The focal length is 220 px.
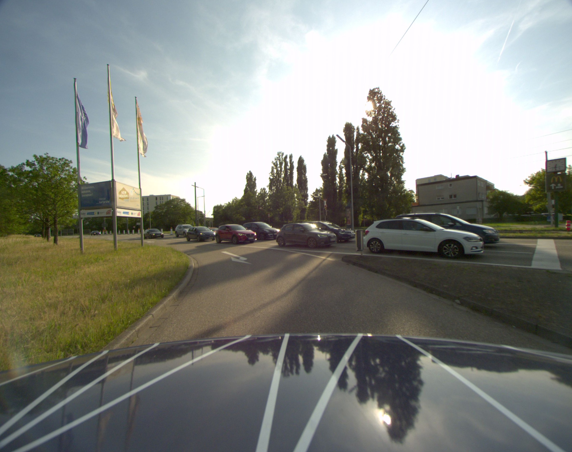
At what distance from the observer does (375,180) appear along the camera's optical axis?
145 feet

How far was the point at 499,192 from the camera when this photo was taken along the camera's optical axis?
4217 cm

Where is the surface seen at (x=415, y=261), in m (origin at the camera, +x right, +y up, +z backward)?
(4.80, -1.31, -7.97)

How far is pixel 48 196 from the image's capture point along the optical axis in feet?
66.3

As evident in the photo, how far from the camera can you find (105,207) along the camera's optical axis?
1300 centimetres

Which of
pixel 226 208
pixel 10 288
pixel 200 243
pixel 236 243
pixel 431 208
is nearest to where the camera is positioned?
pixel 10 288

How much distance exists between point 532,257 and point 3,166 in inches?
1566

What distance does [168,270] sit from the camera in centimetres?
739

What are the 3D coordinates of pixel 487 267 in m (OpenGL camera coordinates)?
(6.11, -1.26, -6.53)

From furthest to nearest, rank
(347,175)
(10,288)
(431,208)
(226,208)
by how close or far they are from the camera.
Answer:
(226,208) > (431,208) > (347,175) > (10,288)

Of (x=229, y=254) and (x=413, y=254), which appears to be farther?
(x=229, y=254)

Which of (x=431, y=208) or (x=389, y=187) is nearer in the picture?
(x=389, y=187)

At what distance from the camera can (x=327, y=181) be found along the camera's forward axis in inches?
2399

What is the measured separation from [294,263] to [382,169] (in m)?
43.1

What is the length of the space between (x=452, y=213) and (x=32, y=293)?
71.4 meters

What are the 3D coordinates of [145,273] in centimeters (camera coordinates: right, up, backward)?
(-435, -149, -675)

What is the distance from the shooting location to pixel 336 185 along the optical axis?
60.7 m

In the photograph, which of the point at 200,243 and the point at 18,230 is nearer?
the point at 200,243

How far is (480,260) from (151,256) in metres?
14.5

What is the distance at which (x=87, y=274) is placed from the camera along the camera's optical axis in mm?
7493

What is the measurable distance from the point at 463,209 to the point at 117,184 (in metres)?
69.0

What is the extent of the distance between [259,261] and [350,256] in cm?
403

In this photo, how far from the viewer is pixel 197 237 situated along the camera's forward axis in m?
21.2
